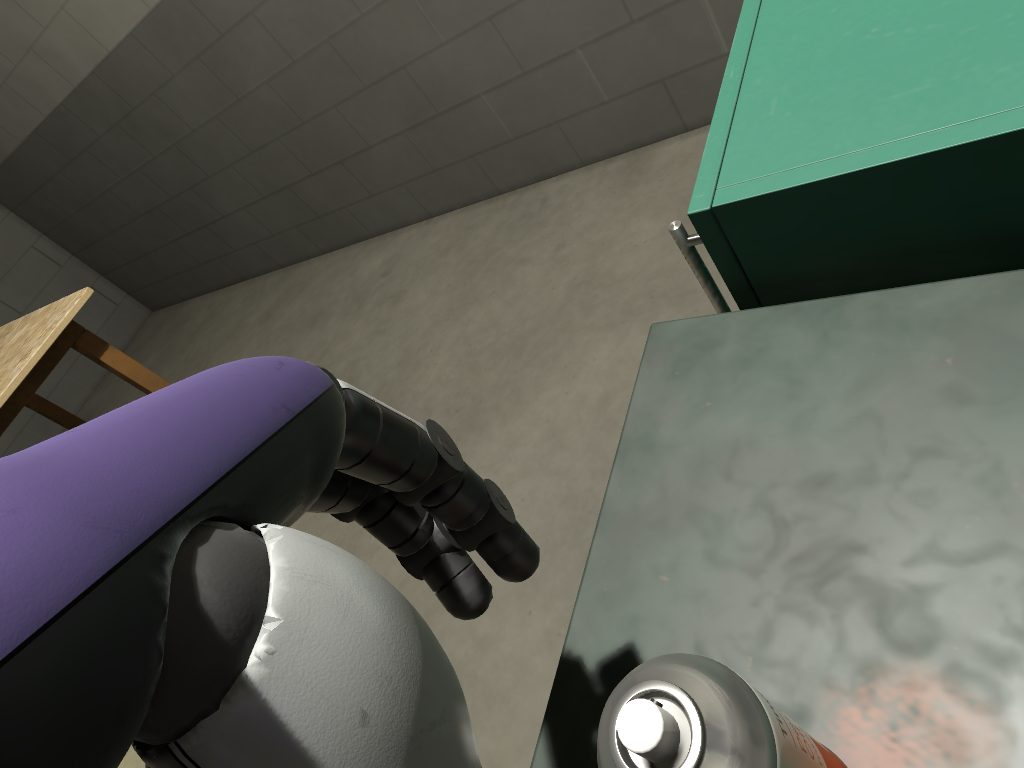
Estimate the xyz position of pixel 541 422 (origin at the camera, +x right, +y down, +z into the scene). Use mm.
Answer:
(79, 104, 1783)

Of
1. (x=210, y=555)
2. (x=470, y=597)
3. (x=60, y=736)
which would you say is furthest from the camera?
(x=470, y=597)

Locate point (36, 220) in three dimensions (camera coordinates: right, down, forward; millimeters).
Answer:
(-3014, -1036, 4201)

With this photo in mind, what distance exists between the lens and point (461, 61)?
7.342ft

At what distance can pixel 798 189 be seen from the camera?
1.405ft

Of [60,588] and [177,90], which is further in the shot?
[177,90]

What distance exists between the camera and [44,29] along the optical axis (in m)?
2.743

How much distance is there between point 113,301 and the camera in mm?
4630

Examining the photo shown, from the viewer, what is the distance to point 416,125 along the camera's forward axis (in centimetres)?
253.8

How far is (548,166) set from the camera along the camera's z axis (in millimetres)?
2501

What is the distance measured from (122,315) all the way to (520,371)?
389.6cm

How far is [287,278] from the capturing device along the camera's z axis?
359.2 centimetres

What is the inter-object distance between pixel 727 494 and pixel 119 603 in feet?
1.235

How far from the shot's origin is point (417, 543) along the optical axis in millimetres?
310

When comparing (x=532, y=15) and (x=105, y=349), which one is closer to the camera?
(x=105, y=349)

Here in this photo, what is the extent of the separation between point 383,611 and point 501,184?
8.736ft

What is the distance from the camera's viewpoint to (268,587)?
121 mm

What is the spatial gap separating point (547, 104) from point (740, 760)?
233.1cm

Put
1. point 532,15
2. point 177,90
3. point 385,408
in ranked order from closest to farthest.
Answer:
point 385,408 < point 532,15 < point 177,90

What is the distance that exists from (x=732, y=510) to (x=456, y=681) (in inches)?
12.03

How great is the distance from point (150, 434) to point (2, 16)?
3.672m

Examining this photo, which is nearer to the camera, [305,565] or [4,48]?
[305,565]

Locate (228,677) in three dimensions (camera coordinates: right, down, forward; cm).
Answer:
(-4.8, 4.9, 11.2)
